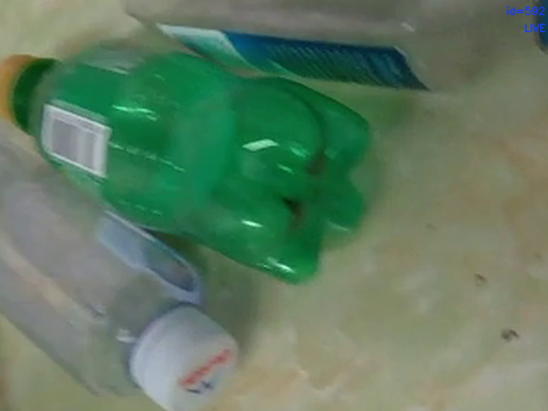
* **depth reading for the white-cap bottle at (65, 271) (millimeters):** 224
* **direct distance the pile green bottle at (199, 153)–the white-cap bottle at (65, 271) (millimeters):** 64
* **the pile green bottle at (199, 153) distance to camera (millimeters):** 201
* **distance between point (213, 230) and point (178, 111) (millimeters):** 37
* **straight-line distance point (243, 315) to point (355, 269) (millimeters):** 46
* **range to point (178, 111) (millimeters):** 207
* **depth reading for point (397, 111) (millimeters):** 234
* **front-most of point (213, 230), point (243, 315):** point (213, 230)
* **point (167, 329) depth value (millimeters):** 209
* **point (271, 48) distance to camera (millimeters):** 216
